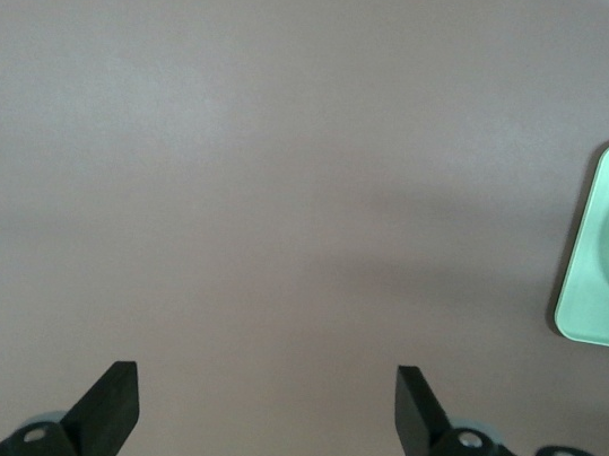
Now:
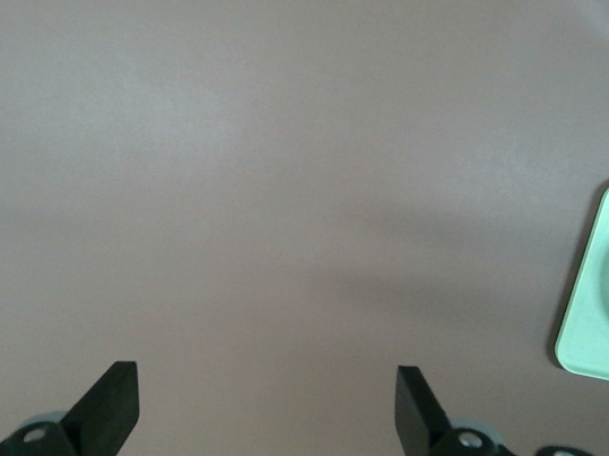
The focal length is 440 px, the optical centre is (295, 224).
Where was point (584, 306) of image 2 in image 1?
[583, 272]
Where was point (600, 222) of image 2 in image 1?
[597, 186]
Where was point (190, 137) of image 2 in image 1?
[177, 117]
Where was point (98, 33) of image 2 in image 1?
[79, 16]
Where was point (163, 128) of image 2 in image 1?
[149, 109]
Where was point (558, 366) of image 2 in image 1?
[559, 334]
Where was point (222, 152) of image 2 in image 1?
[210, 132]
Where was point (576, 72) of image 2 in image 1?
[569, 33]
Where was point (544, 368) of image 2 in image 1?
[544, 337]
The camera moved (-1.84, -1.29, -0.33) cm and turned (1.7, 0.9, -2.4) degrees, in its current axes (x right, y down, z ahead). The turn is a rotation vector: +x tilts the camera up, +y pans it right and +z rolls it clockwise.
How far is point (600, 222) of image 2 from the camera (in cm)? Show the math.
Match in image 1: (597, 186)
Lens distortion: small
Without the rotation = (597, 186) rotated by (-1.7, -0.9, 2.4) degrees = (587, 212)
Parallax in x = 587 - 600 = -13 px
Pixels from centre = 587 - 295 = 292 px
Depth = (focal length * move right - pixels from centre * move ahead) / parallax = (440 * (-1.84) - 292 * (-0.33)) / (-13) = (-809.6 - (-96.36)) / (-13) = -713.24 / (-13) = 54.9 cm
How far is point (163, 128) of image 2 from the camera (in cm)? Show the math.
Match in image 1: (149, 109)
Lens distortion: small
Without the rotation = (149, 109) rotated by (-1.7, -0.9, 2.4) degrees = (147, 116)
Parallax in x = 147 - 163 = -16 px
Pixels from centre = 147 - 295 = -148 px
Depth = (focal length * move right - pixels from centre * move ahead) / parallax = (440 * (-1.84) - (-148) * (-0.33)) / (-16) = (-809.6 - 48.84) / (-16) = -858.44 / (-16) = 53.7 cm
